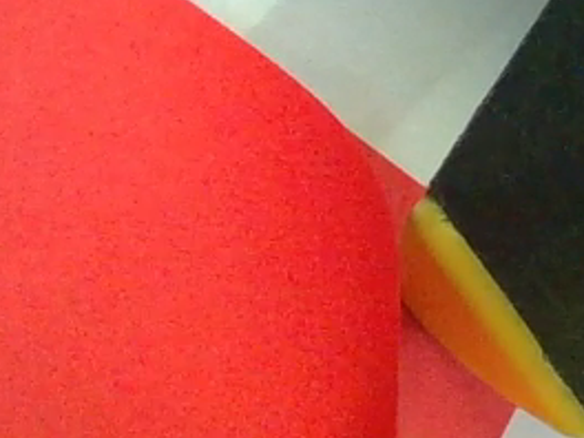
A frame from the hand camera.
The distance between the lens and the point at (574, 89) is 3.3 inches.
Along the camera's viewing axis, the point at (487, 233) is 3.8 inches out.
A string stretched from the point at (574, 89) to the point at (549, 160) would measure 0.3 inches.
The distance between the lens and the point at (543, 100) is 3.4 inches.
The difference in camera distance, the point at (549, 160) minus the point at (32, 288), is -1.3 inches.
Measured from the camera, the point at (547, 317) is 3.8 inches away.
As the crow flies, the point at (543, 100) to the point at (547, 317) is 1.0 inches.
